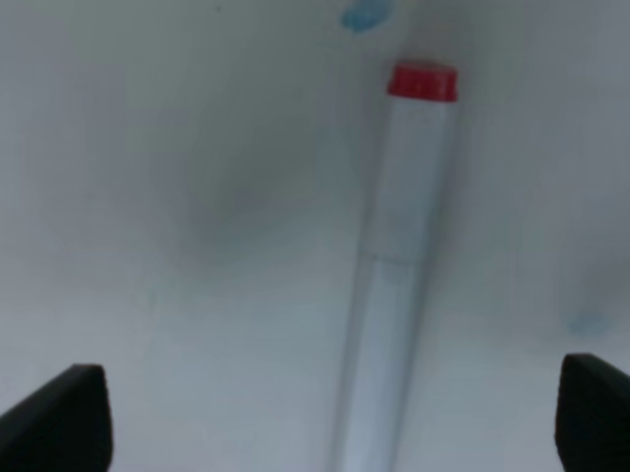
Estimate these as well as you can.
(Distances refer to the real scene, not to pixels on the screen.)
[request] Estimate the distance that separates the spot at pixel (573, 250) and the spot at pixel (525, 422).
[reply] 2.0 inches
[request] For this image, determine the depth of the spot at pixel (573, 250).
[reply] 5.6 inches
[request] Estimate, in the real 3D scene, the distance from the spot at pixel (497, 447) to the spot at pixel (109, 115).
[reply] 5.3 inches
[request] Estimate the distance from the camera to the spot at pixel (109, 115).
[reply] 5.7 inches
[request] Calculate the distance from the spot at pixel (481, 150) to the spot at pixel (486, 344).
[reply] 2.0 inches
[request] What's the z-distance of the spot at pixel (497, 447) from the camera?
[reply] 6.5 inches
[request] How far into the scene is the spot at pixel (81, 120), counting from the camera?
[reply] 5.7 inches
